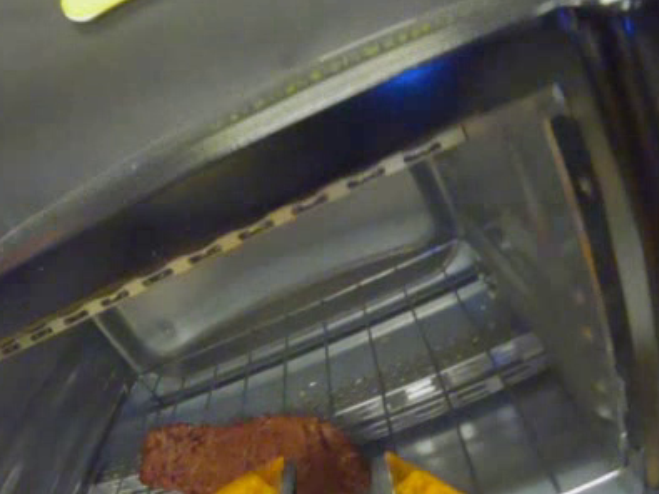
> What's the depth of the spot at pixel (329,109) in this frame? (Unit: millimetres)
Approximately 90 mm.
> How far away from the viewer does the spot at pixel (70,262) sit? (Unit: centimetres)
Its depth is about 10.7 cm.
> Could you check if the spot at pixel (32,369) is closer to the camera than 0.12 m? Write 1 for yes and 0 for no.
0
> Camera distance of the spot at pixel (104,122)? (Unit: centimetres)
The camera is 47.5 cm from the spot at pixel (104,122).
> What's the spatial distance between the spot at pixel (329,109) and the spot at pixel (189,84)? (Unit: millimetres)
Just about 416 mm.
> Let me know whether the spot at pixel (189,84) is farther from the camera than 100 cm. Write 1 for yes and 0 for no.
0
